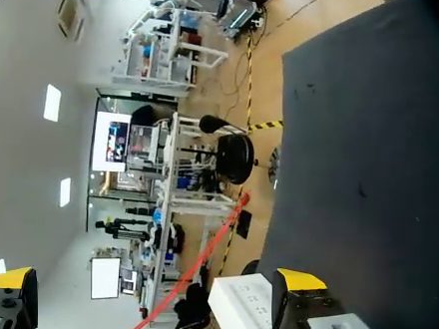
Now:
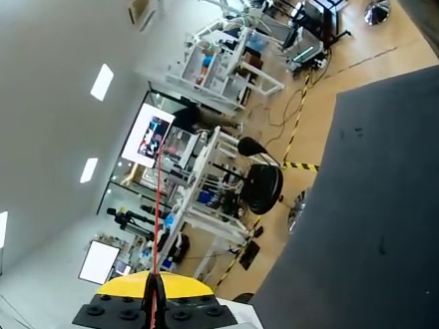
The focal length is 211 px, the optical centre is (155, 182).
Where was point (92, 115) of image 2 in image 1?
[50, 138]
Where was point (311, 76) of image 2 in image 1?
[252, 37]
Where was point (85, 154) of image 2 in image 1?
[56, 177]
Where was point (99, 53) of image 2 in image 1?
[40, 76]
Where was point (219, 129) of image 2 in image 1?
[176, 114]
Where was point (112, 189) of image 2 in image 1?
[93, 203]
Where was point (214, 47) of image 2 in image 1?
[150, 37]
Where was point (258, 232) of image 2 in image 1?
[245, 200]
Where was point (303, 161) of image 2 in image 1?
[267, 120]
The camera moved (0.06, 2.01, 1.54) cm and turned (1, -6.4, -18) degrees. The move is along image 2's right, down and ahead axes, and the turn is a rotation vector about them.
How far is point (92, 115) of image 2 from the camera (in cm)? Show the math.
Same point in image 1: (50, 138)
Lens distortion: too large to triangulate
Estimated depth: about 356.9 cm
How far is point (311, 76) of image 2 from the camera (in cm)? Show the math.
Same point in image 1: (252, 37)
Lens distortion: too large to triangulate
Estimated depth: about 152.8 cm
